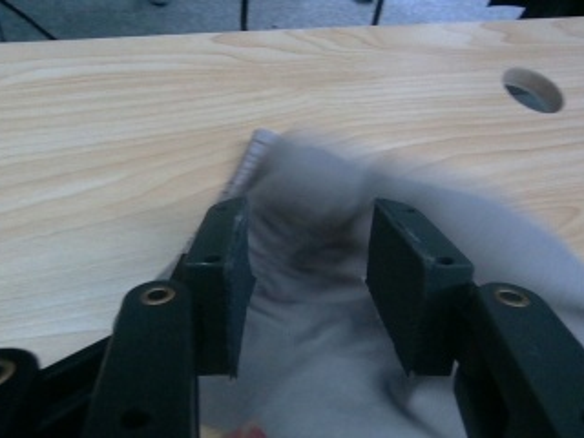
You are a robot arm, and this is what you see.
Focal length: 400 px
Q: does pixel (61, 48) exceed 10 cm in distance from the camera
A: yes
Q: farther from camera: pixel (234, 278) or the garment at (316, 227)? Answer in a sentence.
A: For pixel (234, 278) versus the garment at (316, 227), the deeper object is the garment at (316, 227).
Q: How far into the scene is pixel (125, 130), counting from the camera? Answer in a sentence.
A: The distance between the camera and pixel (125, 130) comes out to 22.1 cm.
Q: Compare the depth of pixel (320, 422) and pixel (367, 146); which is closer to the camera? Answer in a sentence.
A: Pixel (320, 422) and pixel (367, 146) differ in depth, and the closer of them is pixel (320, 422).
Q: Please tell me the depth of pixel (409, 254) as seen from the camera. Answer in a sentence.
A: The distance from the camera to pixel (409, 254) is 8.5 cm.
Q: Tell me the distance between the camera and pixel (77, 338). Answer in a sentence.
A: The distance between the lens and pixel (77, 338) is 16.2 cm.
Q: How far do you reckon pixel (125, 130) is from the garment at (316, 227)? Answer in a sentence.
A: The distance separating pixel (125, 130) and the garment at (316, 227) is roughly 12.2 cm.
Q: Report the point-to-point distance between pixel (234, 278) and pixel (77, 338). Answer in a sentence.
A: The vector from pixel (234, 278) to pixel (77, 338) has a length of 12.0 cm.
